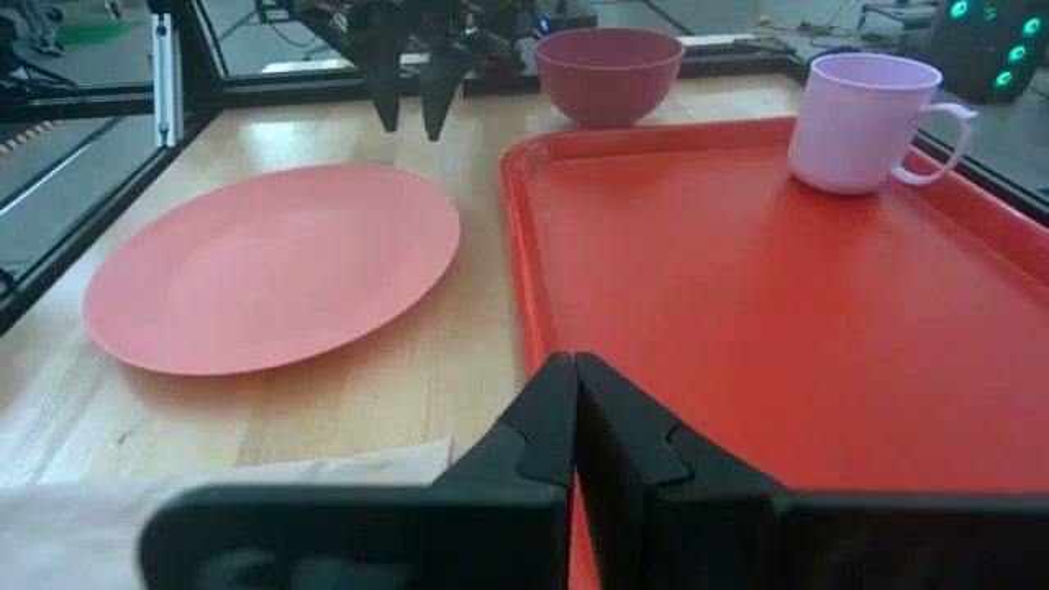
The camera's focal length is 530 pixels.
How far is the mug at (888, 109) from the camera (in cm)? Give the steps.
Actual size ≈ 10.5 cm
Edge pixels: (867, 190), (903, 57)
Apparent size = √((903 − 867)² + (190 − 57)²) = 138 px
Distance from the camera = focal length × actual size ÷ apparent size = 530 × 10.5 ÷ 138 = 40.3 cm
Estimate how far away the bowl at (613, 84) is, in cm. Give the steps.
Actual size ≈ 13.5 cm
Edge pixels: (540, 77), (674, 77)
Apparent size = 674 − 540 = 134 px
Distance from the camera = focal length × actual size ÷ apparent size = 530 × 13.5 ÷ 134 = 53.4 cm
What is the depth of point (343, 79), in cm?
66.7
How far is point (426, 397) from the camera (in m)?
0.292
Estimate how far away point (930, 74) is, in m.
0.392
